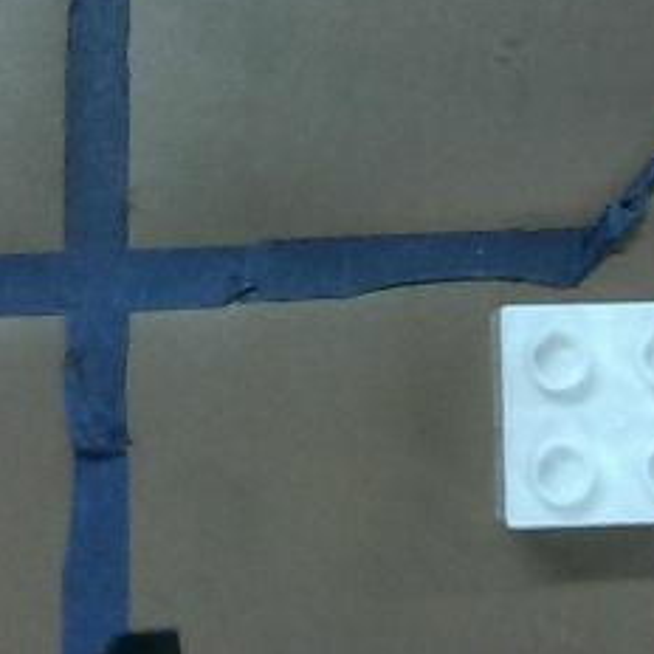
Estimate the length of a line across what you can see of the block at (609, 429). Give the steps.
True span ≈ 3.2 cm
Endpoints: (604, 304), (613, 524)
Span in pixels = sqrt((613 - 604)^2 + (524 - 304)^2) = 220 px
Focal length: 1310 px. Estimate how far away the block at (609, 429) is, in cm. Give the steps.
Distance from the camera = focal length * true span / span in pixels = 1310 * 3.2 / 220 = 19.1 cm
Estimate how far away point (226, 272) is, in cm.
21.1
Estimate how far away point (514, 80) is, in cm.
21.9
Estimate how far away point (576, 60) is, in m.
0.221
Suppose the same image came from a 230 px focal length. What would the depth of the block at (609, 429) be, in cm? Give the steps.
Distance from the camera = focal length * true span / span in pixels = 230 * 3.2 / 220 = 3.3 cm
